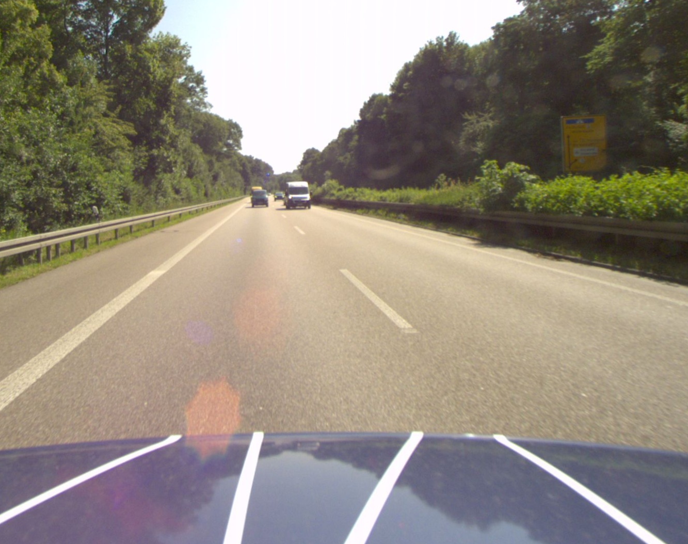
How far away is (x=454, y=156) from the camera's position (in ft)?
191

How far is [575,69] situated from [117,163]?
135ft

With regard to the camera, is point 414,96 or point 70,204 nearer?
point 70,204

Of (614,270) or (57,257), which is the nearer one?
(614,270)

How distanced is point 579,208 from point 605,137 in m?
29.7

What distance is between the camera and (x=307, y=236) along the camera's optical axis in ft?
56.9

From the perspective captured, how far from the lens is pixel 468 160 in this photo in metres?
57.3

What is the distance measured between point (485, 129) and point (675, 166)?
66.6 ft

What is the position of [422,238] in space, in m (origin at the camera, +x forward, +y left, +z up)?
(15.99, -2.39, 1.17)

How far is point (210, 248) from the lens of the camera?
1379cm

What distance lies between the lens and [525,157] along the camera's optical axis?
43.7 m

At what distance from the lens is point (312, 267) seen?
10.3 metres

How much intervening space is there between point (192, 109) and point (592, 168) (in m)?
57.1

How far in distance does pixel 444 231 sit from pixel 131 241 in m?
11.2

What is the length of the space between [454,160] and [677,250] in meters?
51.6

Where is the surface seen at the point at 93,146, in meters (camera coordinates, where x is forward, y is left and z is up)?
(18.18, 10.87, 5.32)

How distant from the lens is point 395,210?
25.7 meters

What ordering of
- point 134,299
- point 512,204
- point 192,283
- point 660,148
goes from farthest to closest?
point 660,148
point 512,204
point 192,283
point 134,299

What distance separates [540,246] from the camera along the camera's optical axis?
12103 mm

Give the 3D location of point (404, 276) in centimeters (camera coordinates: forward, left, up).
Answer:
(930, -102, -5)

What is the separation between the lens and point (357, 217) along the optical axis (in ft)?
91.8

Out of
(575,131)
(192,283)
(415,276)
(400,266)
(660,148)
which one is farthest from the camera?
(575,131)

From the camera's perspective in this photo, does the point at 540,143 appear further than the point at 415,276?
Yes
